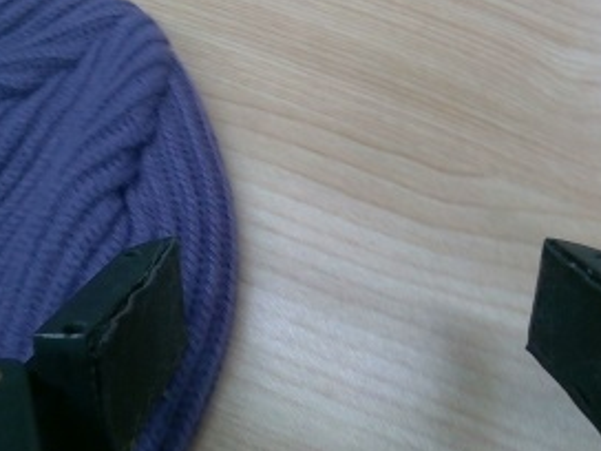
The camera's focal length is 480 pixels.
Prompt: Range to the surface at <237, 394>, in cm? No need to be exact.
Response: 12 cm

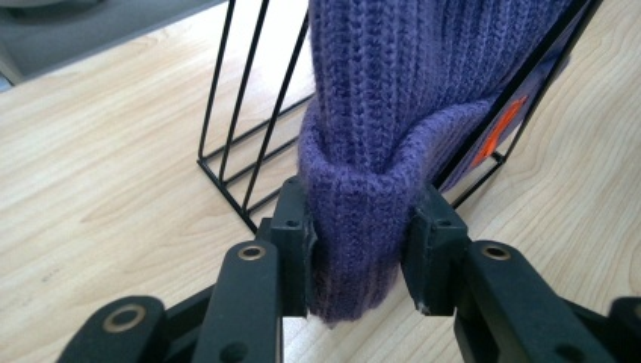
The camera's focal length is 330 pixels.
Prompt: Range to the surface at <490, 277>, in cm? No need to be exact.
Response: 6 cm

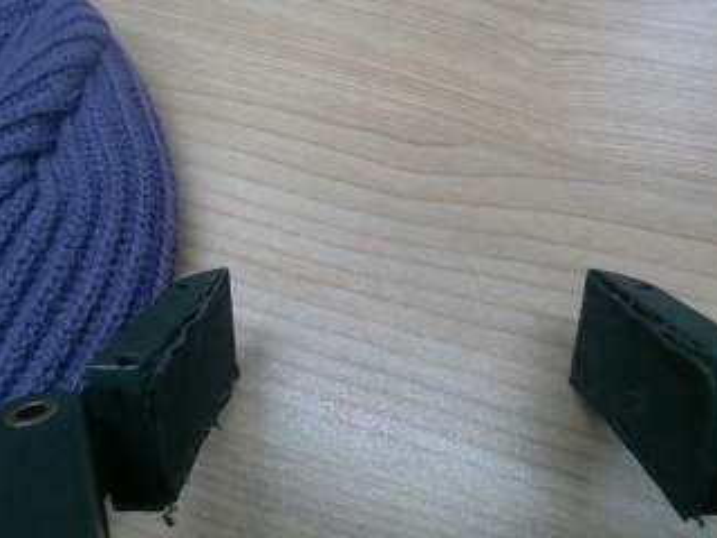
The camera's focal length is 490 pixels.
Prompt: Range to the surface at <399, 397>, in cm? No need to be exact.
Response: 10 cm

